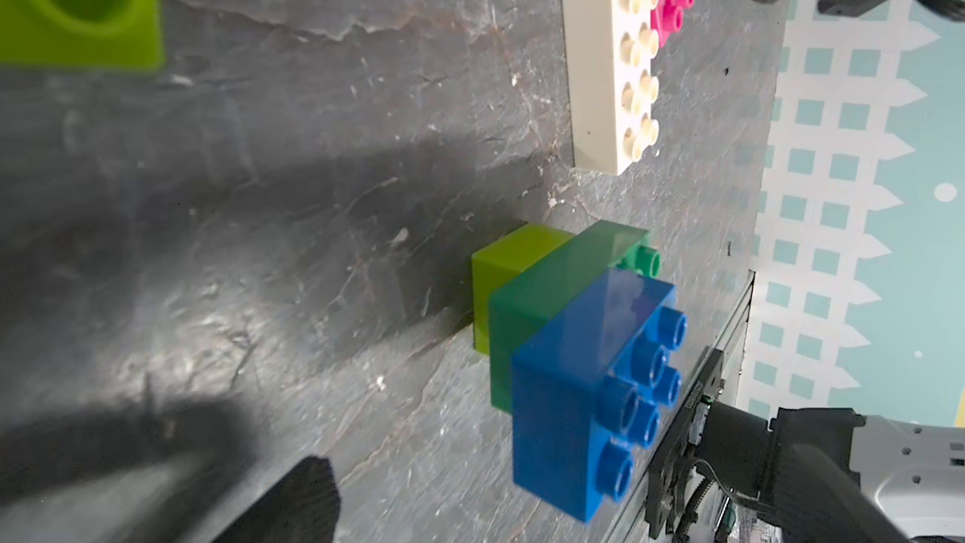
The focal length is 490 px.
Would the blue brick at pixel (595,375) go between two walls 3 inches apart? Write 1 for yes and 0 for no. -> 1
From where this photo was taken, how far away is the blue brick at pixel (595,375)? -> It's roughly 4 inches from the lens.
